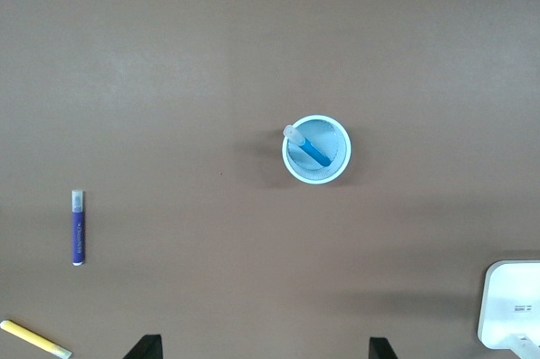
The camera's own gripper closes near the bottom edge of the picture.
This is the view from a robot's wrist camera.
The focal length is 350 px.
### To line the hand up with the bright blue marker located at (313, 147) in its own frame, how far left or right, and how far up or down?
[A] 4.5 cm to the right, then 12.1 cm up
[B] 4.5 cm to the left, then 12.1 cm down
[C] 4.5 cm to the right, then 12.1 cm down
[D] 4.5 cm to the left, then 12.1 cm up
A

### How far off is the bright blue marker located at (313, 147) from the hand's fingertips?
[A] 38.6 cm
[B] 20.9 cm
A

